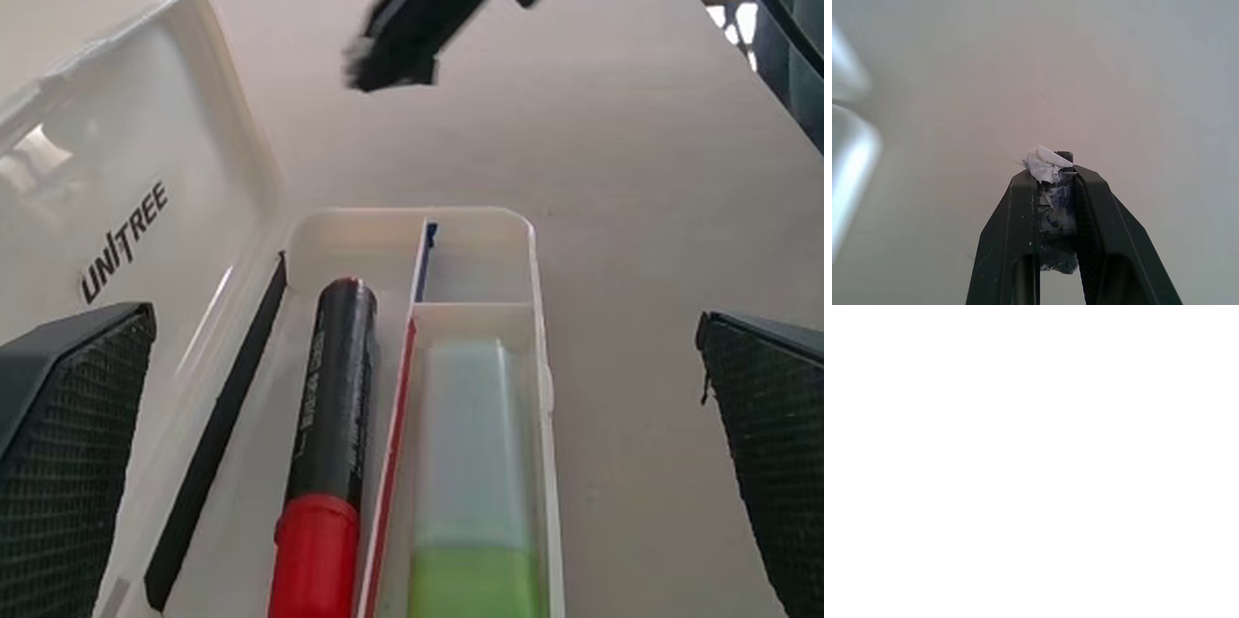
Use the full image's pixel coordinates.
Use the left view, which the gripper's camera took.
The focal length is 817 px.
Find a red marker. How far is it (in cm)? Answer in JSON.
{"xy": [326, 468], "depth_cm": 18.4}
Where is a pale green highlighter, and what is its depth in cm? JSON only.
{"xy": [476, 611], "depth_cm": 15.5}
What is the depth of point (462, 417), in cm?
20.3
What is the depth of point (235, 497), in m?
0.197
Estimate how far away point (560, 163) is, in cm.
33.4
